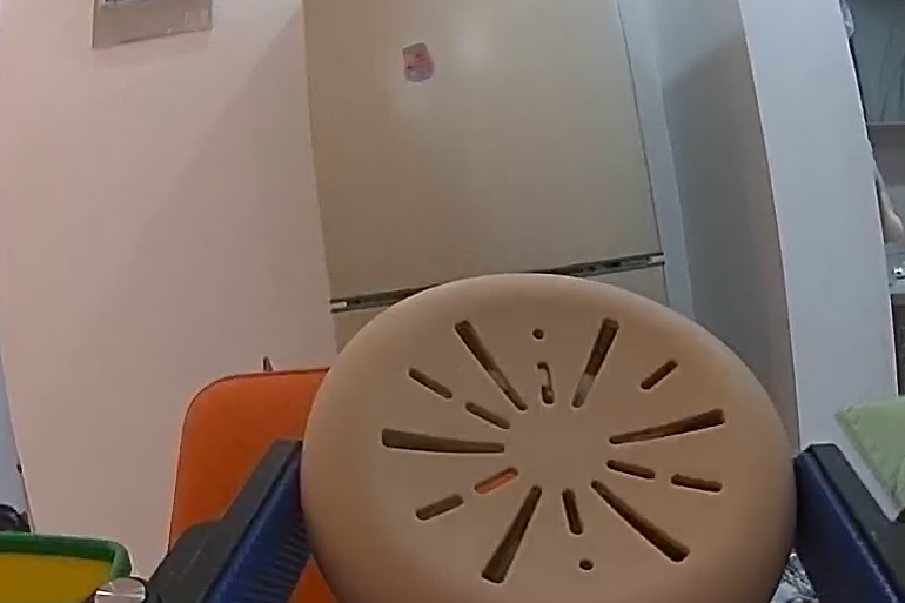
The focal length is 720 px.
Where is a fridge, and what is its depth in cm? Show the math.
Position in the image: (476, 138)
Edges: (309, 93), (626, 50)
Size in the image = sqrt((626 - 309)^2 + (93 - 50)^2) = 320 px
Real size ≈ 52.1 cm
Distance = focal length * real size / size in the image = 720 * 52.1 / 320 = 117.2 cm
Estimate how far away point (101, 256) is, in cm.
145.4
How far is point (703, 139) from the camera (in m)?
1.556
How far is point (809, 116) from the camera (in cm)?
130.8
